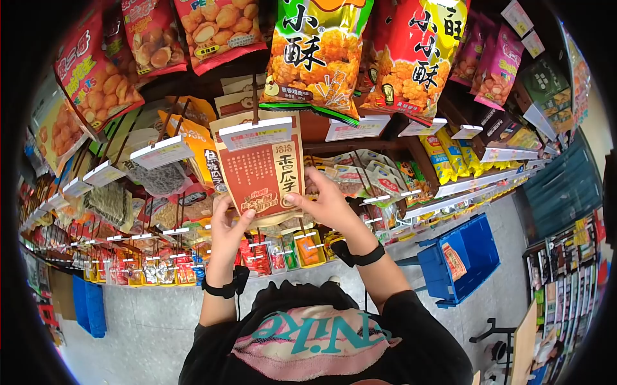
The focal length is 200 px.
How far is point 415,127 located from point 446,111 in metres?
0.166

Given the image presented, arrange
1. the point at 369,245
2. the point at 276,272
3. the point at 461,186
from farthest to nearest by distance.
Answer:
the point at 276,272, the point at 461,186, the point at 369,245

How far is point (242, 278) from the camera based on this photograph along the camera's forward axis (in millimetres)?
390

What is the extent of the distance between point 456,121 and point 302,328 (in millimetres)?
489

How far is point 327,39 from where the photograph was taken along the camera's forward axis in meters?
0.106

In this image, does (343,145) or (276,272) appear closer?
(343,145)

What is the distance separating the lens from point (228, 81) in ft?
0.965

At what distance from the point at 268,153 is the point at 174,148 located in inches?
5.61

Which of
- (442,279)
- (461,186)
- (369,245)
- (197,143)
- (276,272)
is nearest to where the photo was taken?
(197,143)

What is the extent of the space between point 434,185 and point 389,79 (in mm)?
457

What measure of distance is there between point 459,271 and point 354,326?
961 mm

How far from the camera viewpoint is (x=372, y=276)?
0.377 metres

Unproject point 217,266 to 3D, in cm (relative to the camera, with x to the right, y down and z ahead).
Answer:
(-18.8, 12.7, 32.2)

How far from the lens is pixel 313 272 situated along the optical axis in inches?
55.48

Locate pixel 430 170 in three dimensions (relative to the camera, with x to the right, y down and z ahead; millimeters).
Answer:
(344, -87, 525)

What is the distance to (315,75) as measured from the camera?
132 mm

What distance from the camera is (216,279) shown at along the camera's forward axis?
1.055 ft

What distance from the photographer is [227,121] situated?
0.790 feet

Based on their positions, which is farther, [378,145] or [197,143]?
[378,145]

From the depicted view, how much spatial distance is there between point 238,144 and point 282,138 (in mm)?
53

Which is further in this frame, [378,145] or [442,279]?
[442,279]

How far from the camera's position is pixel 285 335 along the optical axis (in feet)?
0.808

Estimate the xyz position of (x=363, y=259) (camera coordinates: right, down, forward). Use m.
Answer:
(0.090, 0.120, 0.367)
